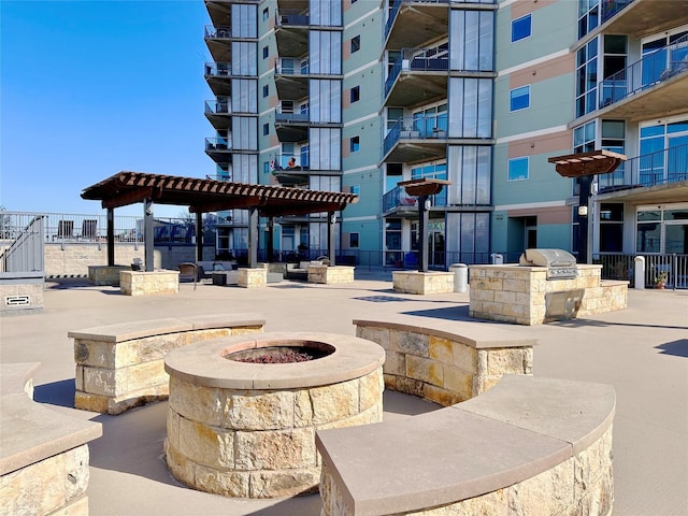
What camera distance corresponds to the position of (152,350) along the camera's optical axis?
4.76 m

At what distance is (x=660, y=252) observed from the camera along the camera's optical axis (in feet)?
58.5

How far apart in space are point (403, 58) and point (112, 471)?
1019 inches

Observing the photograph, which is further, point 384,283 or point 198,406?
point 384,283

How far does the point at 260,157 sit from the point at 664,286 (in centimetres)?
3347

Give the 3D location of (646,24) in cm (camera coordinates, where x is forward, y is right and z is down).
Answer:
(1745, 1312, -1014)

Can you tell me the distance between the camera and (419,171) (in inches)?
1085

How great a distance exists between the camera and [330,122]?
3300cm

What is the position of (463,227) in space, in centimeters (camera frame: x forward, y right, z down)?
(2362, 703, -180)

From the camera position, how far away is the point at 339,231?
33.1 meters

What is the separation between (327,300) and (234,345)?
879 centimetres

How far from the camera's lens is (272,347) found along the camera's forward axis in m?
4.40

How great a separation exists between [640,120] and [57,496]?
23370 millimetres

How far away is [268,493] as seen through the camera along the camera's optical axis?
9.82 ft

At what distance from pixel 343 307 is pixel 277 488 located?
8.23m

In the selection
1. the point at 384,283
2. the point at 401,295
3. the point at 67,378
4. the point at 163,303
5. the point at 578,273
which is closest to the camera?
the point at 67,378

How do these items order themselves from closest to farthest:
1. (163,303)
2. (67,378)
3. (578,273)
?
(67,378), (578,273), (163,303)

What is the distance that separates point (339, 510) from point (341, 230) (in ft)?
103

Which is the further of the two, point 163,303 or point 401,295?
point 401,295

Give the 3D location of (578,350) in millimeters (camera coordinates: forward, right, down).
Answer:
(6695, 3906, 1546)

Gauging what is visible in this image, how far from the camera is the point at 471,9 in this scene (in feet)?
75.7

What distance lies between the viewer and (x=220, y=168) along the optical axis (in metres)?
43.3
